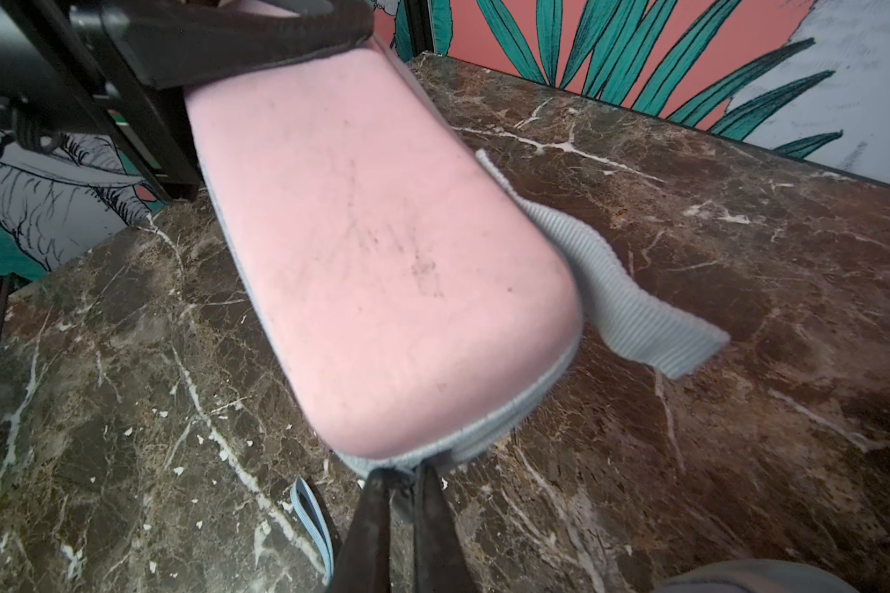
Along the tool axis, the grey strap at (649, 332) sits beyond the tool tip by 0.011 m.
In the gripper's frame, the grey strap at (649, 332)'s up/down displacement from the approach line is 0.038 m up.
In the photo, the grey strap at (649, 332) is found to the right of the gripper.
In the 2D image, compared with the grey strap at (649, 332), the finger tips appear lower.
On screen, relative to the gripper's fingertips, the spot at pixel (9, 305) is higher.
